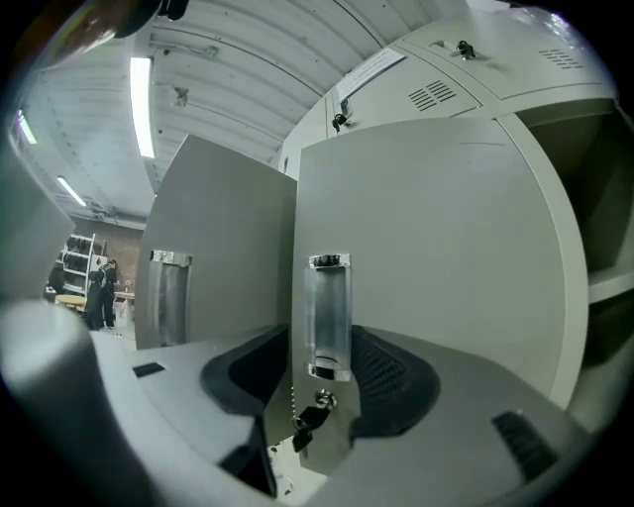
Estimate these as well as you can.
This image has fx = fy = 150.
camera depth of the spot at pixel (x=187, y=293) - 11.2cm
the spot at pixel (x=286, y=152) camera depth - 53.5cm
measured depth of the spot at pixel (x=195, y=314) - 11.3cm
farther object (the spot at pixel (x=223, y=257) | the spot at pixel (x=255, y=196)) - the spot at pixel (x=255, y=196)
distance camera to the spot at pixel (x=267, y=243) - 18.4cm
direct distance the spot at pixel (x=267, y=243)–the spot at pixel (x=255, y=196) - 6.4cm
the spot at pixel (x=202, y=342) observed depth - 11.1cm
